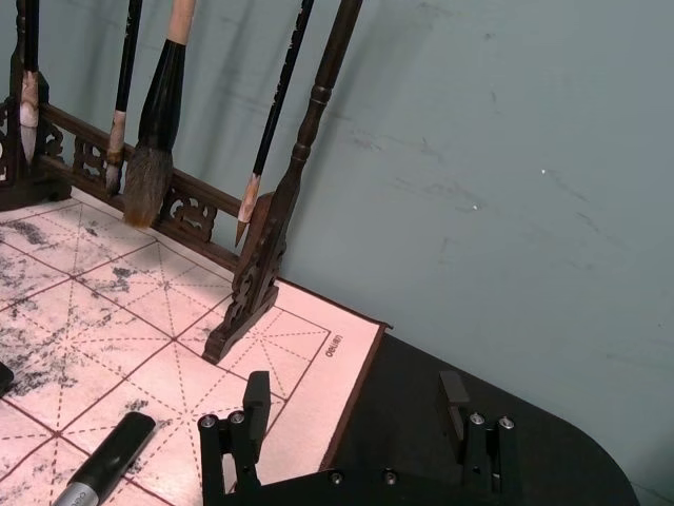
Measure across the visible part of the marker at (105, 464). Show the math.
Real size ≈ 1.9 cm
Endpoints: (92, 454), (121, 476)
Apparent size = √((121 - 92)² + (476 - 454)²) = 36 px
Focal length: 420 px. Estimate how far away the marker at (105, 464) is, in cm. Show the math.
Depth = focal length × real size / apparent size = 420 × 1.9 / 36 = 22.2 cm
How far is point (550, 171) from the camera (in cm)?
34.8
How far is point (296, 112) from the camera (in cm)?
38.9
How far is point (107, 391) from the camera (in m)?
0.259
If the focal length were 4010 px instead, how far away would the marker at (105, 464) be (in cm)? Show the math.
Depth = focal length × real size / apparent size = 4010 × 1.9 / 36 = 211.6 cm
